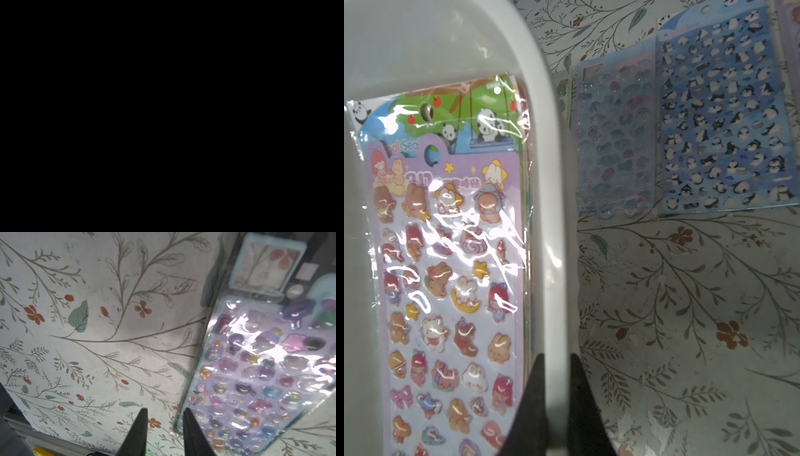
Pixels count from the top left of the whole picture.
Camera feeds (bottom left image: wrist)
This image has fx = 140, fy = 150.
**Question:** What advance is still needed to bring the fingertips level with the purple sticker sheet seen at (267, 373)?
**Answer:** 17 mm along the approach axis.

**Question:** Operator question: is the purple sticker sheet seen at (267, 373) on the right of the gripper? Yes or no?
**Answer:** yes

